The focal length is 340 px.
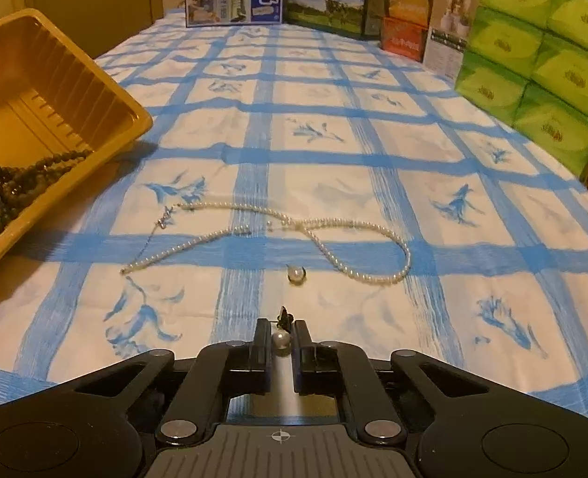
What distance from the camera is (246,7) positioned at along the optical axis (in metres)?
0.83

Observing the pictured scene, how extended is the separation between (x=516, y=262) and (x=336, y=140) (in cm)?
20.4

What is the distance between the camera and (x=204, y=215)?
24.1 centimetres

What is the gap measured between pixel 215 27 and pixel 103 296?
2.990 ft

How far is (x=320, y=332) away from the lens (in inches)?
7.02

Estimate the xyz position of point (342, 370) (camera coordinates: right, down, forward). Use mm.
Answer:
(12, 32, 82)

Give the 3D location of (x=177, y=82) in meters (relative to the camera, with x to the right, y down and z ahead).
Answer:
(-0.169, -0.231, 0.455)

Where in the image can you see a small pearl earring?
[281,336]

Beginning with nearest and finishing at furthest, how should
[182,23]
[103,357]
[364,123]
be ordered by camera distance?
[103,357] < [364,123] < [182,23]

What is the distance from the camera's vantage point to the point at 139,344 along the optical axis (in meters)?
0.16

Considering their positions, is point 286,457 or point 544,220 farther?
point 544,220

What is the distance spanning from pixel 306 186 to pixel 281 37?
2.059ft

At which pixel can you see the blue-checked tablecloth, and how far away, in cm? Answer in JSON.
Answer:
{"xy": [327, 146], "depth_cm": 32.4}

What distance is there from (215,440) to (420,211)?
24.2cm

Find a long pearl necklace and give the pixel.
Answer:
(304, 229)

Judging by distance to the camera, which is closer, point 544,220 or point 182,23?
point 544,220

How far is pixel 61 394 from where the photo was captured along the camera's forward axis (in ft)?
0.19

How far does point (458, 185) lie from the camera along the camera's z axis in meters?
0.29

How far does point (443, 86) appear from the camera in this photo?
0.52 m

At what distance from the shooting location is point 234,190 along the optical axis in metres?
0.26
